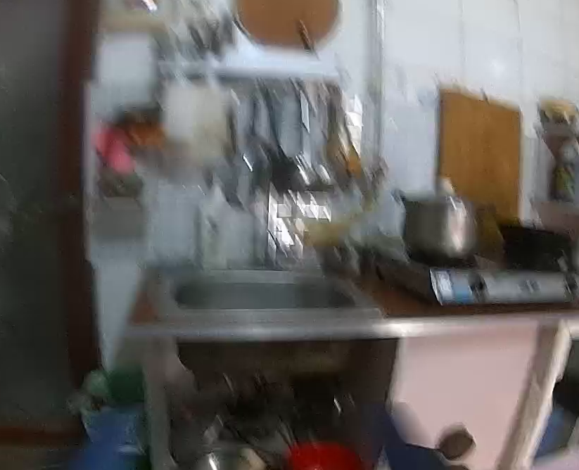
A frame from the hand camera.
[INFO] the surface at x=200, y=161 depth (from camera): 4.4 feet
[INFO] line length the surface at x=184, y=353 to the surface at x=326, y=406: 1.9 feet
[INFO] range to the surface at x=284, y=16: 4.4 feet
